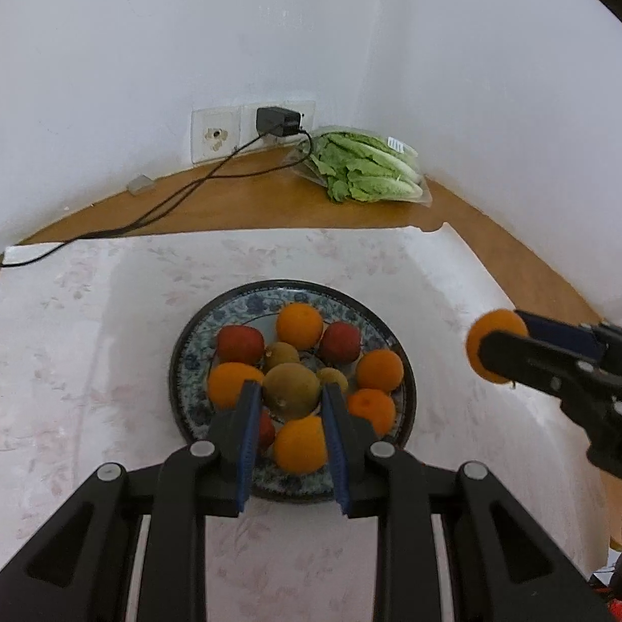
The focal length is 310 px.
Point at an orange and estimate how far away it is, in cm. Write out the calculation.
Location: (299, 326)
Edge pixels: (278, 314), (320, 335)
Apparent size = sqrt((320 - 278)^2 + (335 - 314)^2) = 47 px
Real size ≈ 3.4 cm
Distance from the camera = focal length * real size / apparent size = 310 * 3.4 / 47 = 22.4 cm
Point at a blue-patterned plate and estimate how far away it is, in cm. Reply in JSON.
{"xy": [256, 303], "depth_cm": 25.4}
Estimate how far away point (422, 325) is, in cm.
28.0
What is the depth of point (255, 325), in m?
0.245
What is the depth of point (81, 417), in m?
0.174
